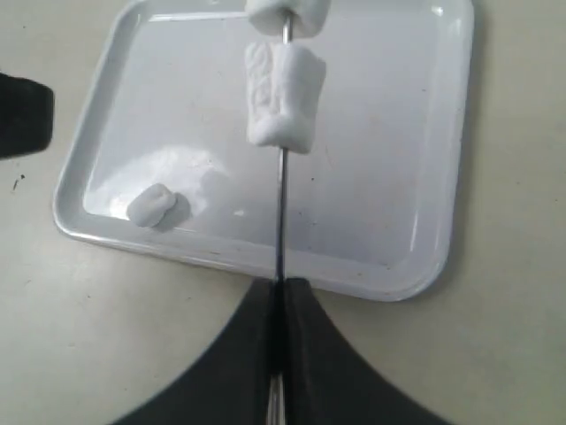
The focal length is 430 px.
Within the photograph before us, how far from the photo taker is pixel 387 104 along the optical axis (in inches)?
10.13

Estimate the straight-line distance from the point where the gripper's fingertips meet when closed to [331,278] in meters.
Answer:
0.118

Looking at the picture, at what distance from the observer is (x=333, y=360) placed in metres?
0.078

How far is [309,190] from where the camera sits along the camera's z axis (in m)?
0.256

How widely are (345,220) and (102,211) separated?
0.553 ft

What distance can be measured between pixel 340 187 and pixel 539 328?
11.8 cm

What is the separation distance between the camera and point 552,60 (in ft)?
0.779

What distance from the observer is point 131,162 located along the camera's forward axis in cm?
30.5

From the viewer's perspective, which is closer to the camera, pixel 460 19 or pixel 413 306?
pixel 413 306

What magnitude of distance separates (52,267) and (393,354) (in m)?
0.230

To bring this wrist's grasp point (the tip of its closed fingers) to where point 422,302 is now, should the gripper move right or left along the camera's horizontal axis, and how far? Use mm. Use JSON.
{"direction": "right", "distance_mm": 71}

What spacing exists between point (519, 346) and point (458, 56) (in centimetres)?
15.5

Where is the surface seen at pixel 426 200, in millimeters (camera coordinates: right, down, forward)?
(77, 3, 232)

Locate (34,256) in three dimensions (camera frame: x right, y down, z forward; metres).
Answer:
(-0.173, 0.044, 0.309)

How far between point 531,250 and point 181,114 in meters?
0.226

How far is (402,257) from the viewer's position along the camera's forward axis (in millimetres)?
228

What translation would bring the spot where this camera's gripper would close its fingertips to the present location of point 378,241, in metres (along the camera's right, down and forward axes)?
(0.052, -0.006, 0.115)

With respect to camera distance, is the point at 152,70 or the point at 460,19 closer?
the point at 460,19

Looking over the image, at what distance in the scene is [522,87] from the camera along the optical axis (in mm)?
238

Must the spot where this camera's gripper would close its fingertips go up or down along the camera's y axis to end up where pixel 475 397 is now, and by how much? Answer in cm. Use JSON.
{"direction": "down", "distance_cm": 6.1}

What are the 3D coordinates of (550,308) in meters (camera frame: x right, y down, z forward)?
(0.124, 0.053, 0.203)

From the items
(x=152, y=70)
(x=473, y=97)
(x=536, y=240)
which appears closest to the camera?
(x=536, y=240)

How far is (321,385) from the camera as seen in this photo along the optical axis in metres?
0.070

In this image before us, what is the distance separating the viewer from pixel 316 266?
240 mm

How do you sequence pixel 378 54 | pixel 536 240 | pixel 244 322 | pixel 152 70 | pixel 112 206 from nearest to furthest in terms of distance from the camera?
pixel 244 322 < pixel 536 240 < pixel 378 54 < pixel 112 206 < pixel 152 70

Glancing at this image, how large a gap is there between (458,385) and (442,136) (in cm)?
12.5
